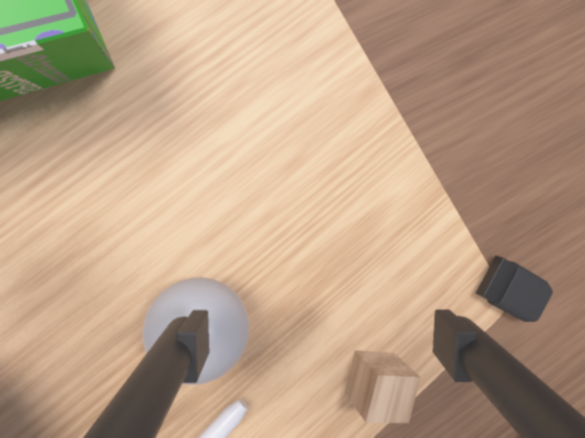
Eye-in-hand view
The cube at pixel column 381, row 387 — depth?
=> 190mm
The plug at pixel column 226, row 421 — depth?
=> 187mm
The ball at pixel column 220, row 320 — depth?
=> 146mm
